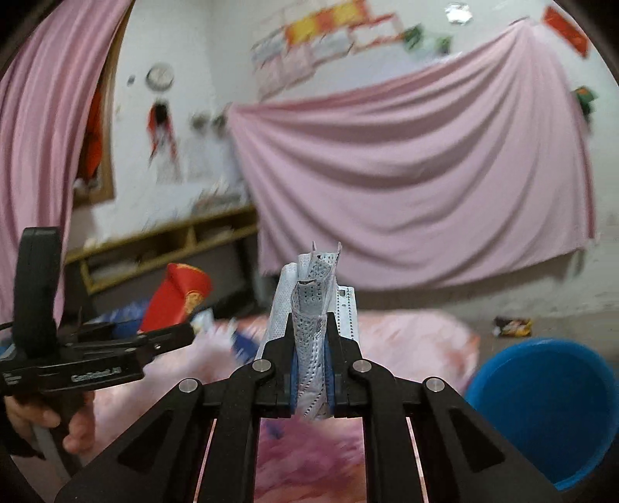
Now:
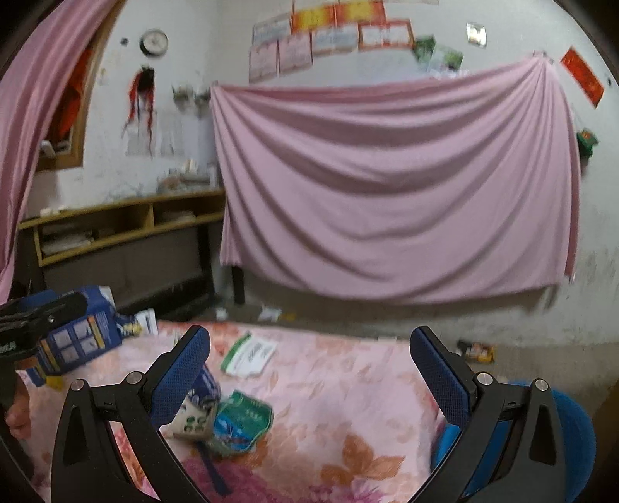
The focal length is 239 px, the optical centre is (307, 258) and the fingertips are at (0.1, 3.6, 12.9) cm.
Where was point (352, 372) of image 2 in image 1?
[382, 338]
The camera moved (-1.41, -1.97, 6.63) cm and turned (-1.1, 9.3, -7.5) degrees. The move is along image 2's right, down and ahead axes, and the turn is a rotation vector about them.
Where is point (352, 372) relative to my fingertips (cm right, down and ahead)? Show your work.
Match in image 1: (382, 338)
Lens distortion: too large to triangulate
Depth ≈ 25.9 cm
Right of the camera ≈ 5.5 cm
Down from the camera ≈ 13.7 cm
From the fingertips = (right, down, depth) − fingertips = (5.5, 13.7, 25.9) − (0.1, 3.6, 12.9) = (5.4, 10.1, 13.0) cm
If I closed now, would that point be between the fingertips? no
